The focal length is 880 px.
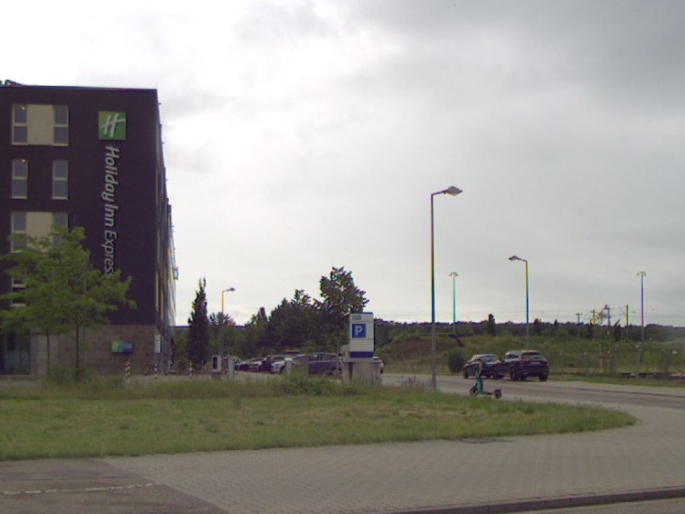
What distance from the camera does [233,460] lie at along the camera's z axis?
30.9 feet

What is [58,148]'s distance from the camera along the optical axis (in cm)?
5065

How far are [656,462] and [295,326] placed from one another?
52042 mm

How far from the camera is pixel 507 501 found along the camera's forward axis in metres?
7.80

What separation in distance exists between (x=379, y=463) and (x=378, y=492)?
1754 millimetres

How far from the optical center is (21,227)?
163ft

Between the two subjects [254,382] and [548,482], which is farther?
[254,382]

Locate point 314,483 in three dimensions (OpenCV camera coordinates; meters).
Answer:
(-0.27, 2.00, 7.99)

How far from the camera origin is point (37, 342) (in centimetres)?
4942

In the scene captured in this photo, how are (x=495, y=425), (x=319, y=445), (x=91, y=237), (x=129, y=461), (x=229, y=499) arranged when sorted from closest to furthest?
(x=229, y=499)
(x=129, y=461)
(x=319, y=445)
(x=495, y=425)
(x=91, y=237)

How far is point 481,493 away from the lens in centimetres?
789

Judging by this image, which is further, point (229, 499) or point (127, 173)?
point (127, 173)

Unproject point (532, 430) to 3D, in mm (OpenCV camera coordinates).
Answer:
(2728, 2424, 12936)

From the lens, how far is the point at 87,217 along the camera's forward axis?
50.5 metres

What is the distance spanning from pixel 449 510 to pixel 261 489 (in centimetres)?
165

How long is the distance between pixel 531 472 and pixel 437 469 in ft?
3.05

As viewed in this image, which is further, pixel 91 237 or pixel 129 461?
pixel 91 237

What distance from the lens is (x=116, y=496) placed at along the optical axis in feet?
23.1

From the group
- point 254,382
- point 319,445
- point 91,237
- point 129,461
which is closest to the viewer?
point 129,461

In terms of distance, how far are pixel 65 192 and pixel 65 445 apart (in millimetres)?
42174

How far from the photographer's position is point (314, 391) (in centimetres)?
2457

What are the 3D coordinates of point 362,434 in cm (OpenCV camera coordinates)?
(27, 238, 1223)

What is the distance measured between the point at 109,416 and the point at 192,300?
46.7 m
